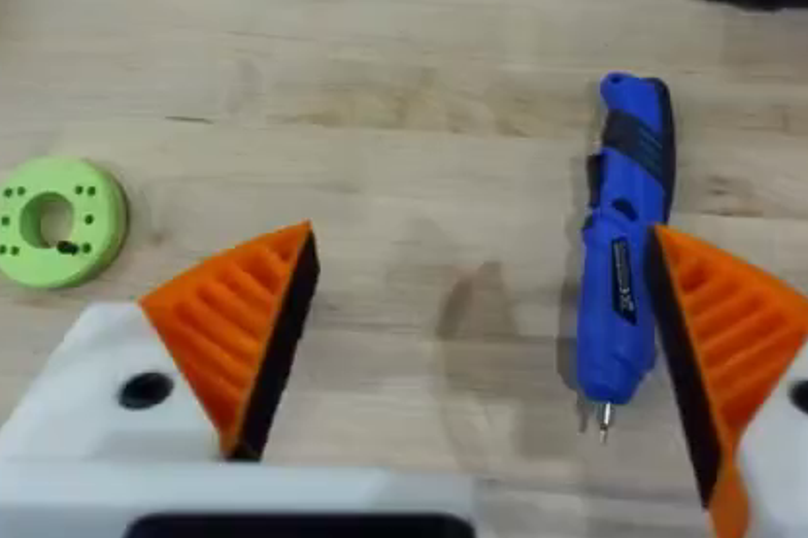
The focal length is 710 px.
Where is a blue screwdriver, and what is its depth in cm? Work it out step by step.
Location: (632, 169)
Edges: (616, 405), (636, 78)
Apparent size = √((636 - 616)² + (405 - 78)²) = 328 px
True size ≈ 20.0 cm
Depth = focal length · true size / apparent size = 710 · 20.0 / 328 = 43.3 cm
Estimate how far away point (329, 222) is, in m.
0.477
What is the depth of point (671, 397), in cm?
44.4
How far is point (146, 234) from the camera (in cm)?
48.3
